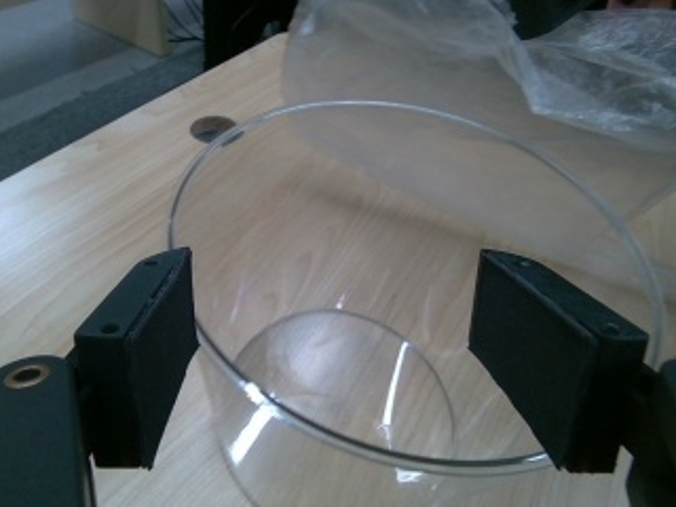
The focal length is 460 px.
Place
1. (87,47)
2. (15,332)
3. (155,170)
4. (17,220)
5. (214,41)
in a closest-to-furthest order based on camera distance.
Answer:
(15,332)
(17,220)
(155,170)
(214,41)
(87,47)

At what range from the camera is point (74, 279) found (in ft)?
1.00

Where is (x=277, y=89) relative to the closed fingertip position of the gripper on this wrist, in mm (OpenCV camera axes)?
(-68, -194, 404)

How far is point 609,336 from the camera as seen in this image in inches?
2.79

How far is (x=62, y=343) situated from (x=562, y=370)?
0.950 ft

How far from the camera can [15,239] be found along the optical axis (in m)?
0.32

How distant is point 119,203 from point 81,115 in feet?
4.58

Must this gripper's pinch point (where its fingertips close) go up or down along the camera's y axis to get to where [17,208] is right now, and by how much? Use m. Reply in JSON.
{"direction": "up", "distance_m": 0.044}

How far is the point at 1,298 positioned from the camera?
0.937 feet

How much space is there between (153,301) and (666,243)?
483 millimetres

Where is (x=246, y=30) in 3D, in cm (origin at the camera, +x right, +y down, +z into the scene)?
(-31.7, -76.7, 154.9)

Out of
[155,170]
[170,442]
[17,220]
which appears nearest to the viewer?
[170,442]

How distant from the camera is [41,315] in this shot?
0.28m

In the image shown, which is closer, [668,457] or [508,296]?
[668,457]

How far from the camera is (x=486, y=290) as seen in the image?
0.338 ft

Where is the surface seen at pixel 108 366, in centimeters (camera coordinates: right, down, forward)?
(-3.4, 1.7, 6.5)

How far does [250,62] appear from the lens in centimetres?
55.3

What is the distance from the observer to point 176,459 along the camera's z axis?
0.792 ft

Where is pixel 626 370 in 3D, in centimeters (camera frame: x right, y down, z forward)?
(4.3, 1.7, 7.2)

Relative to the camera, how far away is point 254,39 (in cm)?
160.6

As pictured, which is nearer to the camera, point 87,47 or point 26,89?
point 26,89

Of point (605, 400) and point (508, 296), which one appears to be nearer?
point (605, 400)

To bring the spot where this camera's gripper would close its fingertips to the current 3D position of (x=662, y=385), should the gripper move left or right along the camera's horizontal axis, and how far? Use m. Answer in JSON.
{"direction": "right", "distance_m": 0.047}

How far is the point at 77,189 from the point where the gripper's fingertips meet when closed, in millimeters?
338

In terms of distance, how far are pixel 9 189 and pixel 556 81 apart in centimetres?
39.3

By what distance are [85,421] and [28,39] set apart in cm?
230.0

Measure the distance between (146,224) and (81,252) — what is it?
0.173 feet
